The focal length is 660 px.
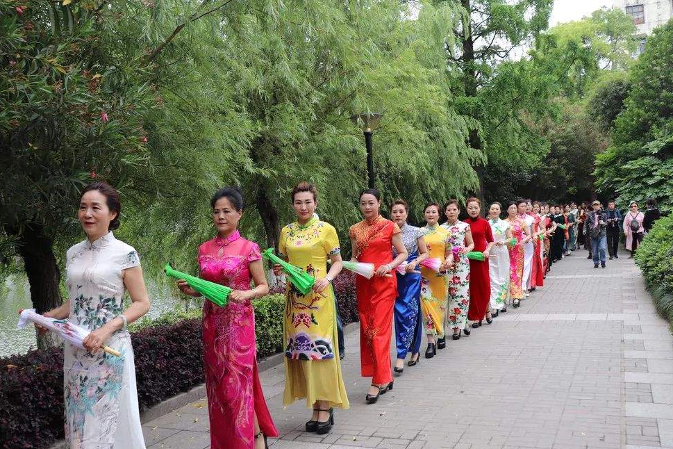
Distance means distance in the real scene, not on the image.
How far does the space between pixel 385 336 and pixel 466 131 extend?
12486mm

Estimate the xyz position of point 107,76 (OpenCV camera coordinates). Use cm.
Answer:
(-174, -113, 501)

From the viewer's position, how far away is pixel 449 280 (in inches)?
372

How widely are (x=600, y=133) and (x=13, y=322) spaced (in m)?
29.5

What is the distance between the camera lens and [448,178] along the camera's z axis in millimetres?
15699

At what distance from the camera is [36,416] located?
4675 millimetres

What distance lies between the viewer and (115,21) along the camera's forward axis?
207 inches

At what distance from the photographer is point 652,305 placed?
1143cm

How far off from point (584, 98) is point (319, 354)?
41486 millimetres

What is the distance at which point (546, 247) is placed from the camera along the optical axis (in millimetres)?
18088

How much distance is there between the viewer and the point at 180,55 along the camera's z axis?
20.1 ft

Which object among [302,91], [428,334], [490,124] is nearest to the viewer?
[428,334]

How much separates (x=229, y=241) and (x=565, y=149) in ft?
106

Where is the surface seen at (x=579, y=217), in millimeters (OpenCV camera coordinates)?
(10818, -325, 29542)

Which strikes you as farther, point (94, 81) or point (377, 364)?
point (377, 364)

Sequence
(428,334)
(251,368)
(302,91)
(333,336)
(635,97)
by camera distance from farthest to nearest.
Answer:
(635,97) > (302,91) > (428,334) > (333,336) > (251,368)

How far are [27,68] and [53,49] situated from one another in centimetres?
24

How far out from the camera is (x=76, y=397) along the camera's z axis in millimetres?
3372

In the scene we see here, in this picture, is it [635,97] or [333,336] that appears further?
[635,97]

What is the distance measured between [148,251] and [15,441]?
7026mm

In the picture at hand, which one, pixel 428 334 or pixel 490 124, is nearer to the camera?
pixel 428 334

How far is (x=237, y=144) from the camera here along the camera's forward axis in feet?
26.2

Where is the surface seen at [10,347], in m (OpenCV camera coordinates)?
(-5.93, 2.24, 11.98)
